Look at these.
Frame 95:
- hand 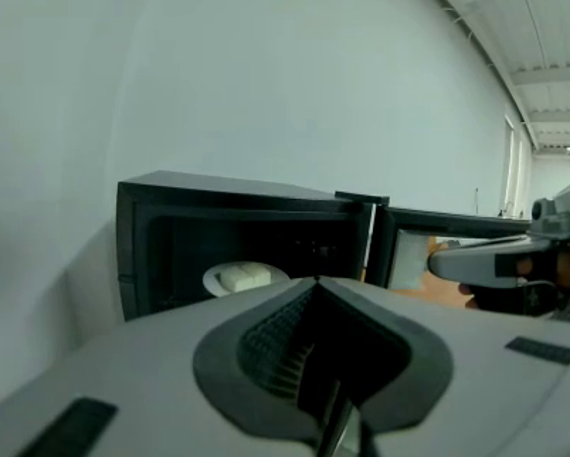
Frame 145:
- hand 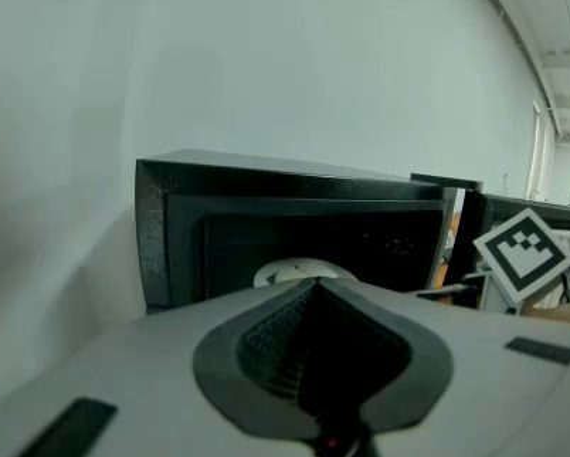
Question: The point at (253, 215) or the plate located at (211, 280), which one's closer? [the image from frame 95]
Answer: point at (253, 215)

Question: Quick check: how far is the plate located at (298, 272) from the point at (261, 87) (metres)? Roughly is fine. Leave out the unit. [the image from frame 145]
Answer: 0.53

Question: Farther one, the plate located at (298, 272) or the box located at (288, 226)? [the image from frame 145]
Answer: box

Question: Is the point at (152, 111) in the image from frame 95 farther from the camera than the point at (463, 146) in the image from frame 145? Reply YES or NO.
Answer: NO

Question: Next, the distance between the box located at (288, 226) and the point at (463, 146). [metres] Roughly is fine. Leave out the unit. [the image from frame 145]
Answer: 1.24

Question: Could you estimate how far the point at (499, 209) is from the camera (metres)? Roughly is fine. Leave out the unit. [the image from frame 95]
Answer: 2.09

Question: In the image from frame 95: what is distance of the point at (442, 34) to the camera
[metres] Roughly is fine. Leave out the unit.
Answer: 0.94

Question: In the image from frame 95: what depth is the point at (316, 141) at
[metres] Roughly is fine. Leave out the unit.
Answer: 0.81

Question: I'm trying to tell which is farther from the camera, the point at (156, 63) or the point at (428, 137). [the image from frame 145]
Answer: point at (428, 137)

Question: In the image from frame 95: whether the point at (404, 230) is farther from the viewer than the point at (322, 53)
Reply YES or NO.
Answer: NO

